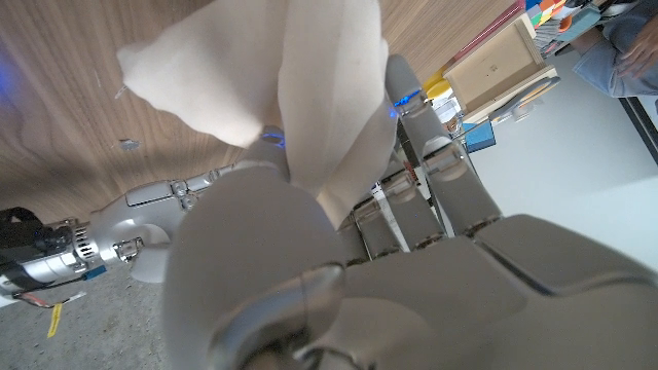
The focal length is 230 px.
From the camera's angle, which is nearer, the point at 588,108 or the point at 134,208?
the point at 134,208

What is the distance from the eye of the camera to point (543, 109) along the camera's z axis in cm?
155.4

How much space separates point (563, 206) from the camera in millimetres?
1569

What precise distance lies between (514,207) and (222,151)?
2.162 m

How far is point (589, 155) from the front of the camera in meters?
1.423

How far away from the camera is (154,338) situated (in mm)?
609

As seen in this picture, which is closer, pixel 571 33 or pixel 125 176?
pixel 125 176

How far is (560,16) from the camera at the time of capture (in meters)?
0.486

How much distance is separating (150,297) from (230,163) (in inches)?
18.54

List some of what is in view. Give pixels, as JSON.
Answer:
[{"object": "cloth", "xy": [298, 83]}]

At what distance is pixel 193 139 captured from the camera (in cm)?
33.1

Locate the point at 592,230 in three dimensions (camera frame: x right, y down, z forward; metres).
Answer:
(1.706, 0.205, 1.481)

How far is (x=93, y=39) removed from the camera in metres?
0.173

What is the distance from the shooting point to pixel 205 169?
1.407 ft

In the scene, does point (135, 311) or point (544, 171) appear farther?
point (544, 171)

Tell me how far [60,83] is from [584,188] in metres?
2.262

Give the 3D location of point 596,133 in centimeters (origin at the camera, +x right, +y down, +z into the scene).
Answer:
(161.5, -35.2, 138.2)

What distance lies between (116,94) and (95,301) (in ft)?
2.025
